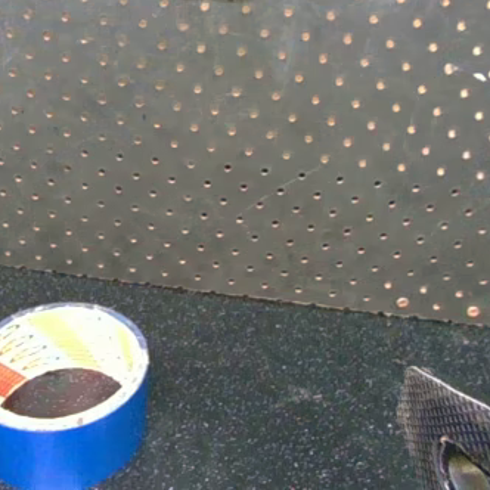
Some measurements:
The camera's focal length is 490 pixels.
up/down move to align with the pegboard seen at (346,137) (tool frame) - 23 mm down
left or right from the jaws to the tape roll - Left
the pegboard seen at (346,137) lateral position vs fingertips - 108 mm to the right
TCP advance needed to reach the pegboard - 235 mm
